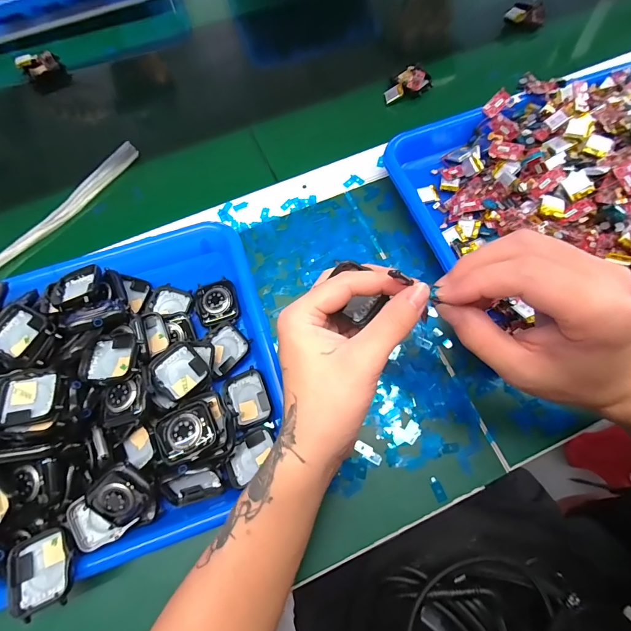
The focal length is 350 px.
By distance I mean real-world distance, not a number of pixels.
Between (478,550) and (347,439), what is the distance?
23.4 cm

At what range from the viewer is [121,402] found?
0.261m

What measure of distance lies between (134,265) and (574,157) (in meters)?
0.424

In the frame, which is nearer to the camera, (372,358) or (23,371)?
(372,358)

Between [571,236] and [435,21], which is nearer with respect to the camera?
[571,236]

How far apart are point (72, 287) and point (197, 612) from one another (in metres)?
0.267

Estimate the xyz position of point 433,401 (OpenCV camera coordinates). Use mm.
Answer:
(101, 74, 304)

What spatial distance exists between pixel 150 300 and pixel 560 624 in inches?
17.45

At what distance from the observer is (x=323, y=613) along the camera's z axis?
38.4cm

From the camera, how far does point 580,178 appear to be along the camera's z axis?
0.313 metres

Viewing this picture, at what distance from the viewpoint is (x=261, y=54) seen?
2.035ft

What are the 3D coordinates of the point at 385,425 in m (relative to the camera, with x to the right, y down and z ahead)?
(0.058, 0.092, 0.297)

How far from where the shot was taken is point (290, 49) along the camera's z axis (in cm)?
61.2

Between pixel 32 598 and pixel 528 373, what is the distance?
1.103 feet

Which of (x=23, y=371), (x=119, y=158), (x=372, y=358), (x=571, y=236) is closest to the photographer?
(x=372, y=358)

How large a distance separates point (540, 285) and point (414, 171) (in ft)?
0.835

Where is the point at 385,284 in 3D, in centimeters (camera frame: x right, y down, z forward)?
(4.2, -1.9, 21.4)

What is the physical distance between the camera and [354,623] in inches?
14.01

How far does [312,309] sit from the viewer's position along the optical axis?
0.213 metres

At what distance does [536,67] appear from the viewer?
1.250 metres

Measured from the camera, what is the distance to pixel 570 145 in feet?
1.091

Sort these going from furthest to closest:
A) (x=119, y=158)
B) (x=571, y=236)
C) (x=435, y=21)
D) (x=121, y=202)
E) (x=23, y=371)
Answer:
(x=435, y=21), (x=121, y=202), (x=119, y=158), (x=571, y=236), (x=23, y=371)

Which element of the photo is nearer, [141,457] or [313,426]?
[313,426]
